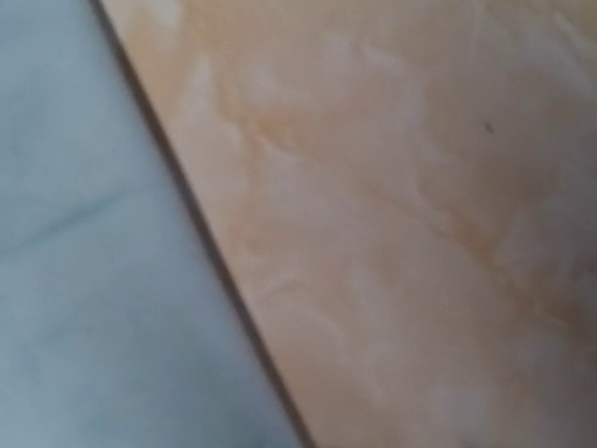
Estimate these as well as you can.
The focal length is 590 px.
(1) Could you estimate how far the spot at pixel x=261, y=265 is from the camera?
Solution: 11.3 centimeters.
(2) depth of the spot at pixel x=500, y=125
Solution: 11.5 centimeters.
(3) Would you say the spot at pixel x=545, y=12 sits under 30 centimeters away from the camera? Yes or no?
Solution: Yes.
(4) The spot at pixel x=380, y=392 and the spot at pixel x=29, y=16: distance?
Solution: 10.5 centimeters.
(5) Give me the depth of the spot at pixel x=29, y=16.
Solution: 11.4 centimeters.
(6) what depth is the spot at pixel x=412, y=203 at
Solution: 11.4 centimeters.
